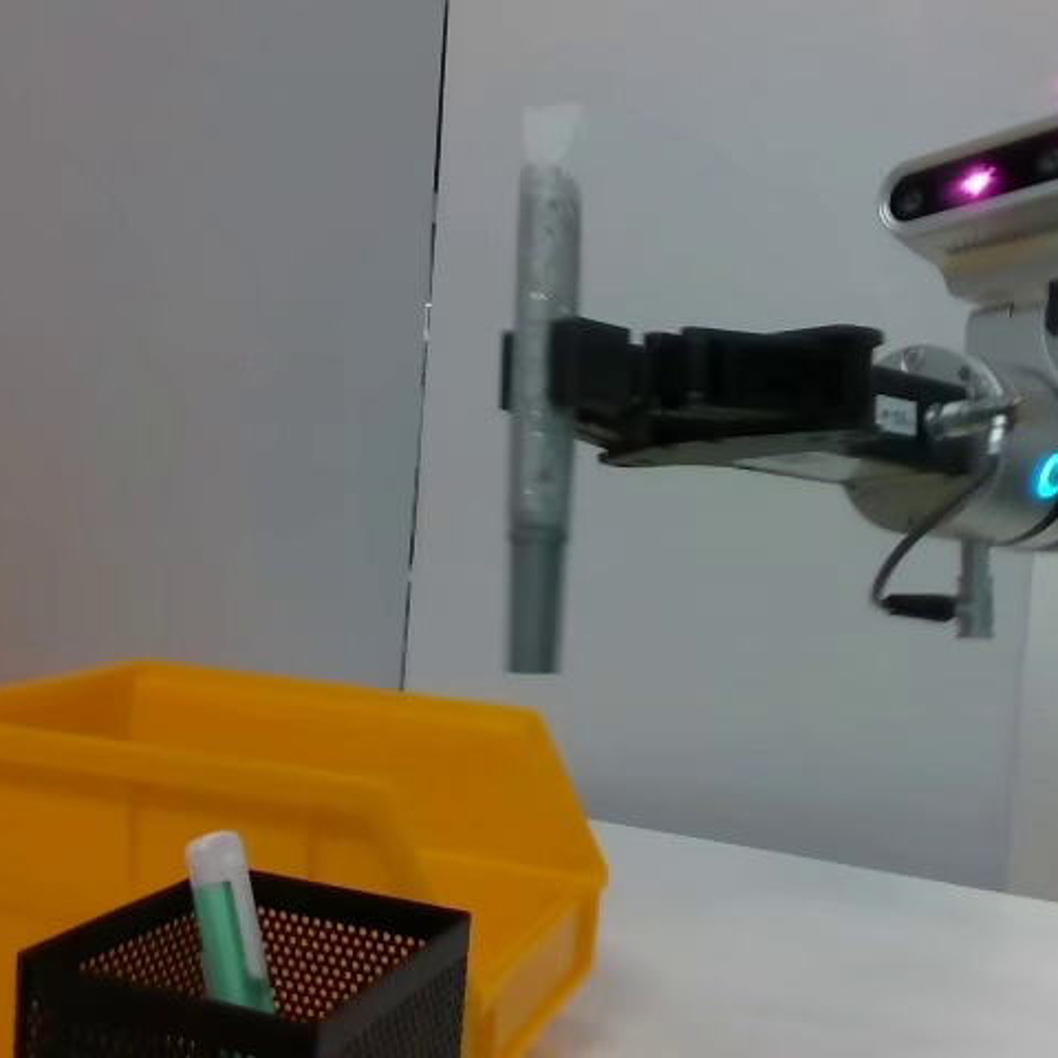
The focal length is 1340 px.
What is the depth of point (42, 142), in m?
0.566
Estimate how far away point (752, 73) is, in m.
0.855
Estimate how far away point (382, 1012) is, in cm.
28.4
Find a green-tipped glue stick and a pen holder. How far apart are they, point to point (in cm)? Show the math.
Green-tipped glue stick: pixel (232, 942), depth ~ 32.3 cm
Pen holder: pixel (325, 948), depth ~ 33.7 cm
Offset across the image ~ 2.0 cm
Depth offset = 33.7 - 32.3 = 1.4 cm
Total distance = sqrt(offset across the image**2 + depth offset**2) = sqrt(2.0**2 + 1.4**2) = 2.4 cm
